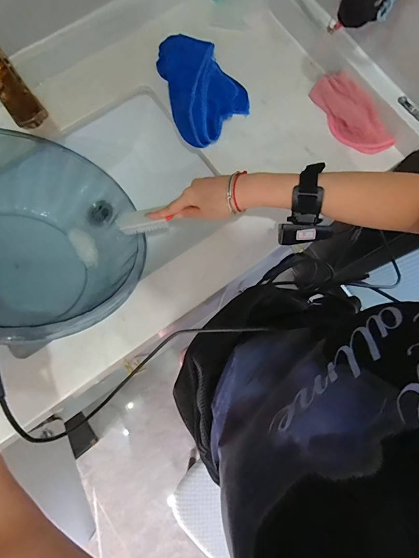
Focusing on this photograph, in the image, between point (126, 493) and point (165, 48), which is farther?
point (126, 493)

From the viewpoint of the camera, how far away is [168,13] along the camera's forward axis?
0.603 m

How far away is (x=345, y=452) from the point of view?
18.4cm

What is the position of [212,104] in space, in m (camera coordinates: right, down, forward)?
(0.005, -0.284, 0.531)

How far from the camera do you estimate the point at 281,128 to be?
1.862 feet

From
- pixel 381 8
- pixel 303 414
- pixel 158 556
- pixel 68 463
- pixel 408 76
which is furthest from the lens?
pixel 158 556

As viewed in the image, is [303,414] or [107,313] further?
[107,313]

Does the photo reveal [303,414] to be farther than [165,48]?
No

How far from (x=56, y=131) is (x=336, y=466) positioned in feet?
2.032

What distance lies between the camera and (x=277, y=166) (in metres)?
0.562

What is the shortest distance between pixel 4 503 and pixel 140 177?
1.905 feet

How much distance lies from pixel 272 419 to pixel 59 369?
36.5cm

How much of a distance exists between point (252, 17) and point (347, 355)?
66.3 centimetres

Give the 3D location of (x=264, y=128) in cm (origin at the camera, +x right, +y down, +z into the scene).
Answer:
(9.6, -26.4, 57.1)

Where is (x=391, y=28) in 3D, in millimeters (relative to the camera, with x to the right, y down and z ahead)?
(268, -371, 481)

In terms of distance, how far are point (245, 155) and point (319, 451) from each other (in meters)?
0.489

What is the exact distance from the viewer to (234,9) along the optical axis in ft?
2.028

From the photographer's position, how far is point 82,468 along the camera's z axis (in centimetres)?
124.7

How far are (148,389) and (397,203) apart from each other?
47.35 inches

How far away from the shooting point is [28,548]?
222 mm

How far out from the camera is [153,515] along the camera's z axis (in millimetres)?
1220

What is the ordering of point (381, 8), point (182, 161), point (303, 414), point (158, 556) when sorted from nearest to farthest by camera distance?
point (303, 414)
point (381, 8)
point (182, 161)
point (158, 556)

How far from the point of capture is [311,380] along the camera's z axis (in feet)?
0.800
